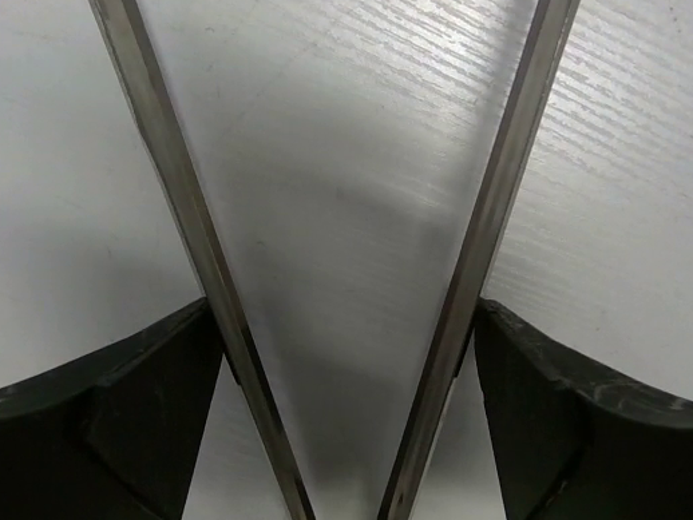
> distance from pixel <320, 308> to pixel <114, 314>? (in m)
~0.060m
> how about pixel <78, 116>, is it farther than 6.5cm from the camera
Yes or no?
yes
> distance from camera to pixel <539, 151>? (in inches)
~5.3in
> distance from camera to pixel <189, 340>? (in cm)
~12.6cm
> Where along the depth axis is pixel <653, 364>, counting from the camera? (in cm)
~15.0cm
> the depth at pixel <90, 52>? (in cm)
~13.3cm
